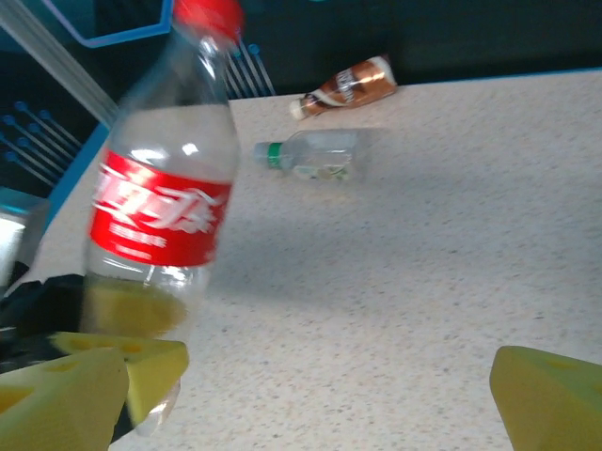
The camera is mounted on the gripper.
Q1. The red-and-tan labelled bottle or the red label, which one's closer?
A1. The red label

Q2. How long does the red-and-tan labelled bottle measure from end to end?
A2. 164 mm

Q3. check: width of the red-and-tan labelled bottle < 67 mm?
A3. Yes

Q4. The red label width?
A4. 61 mm

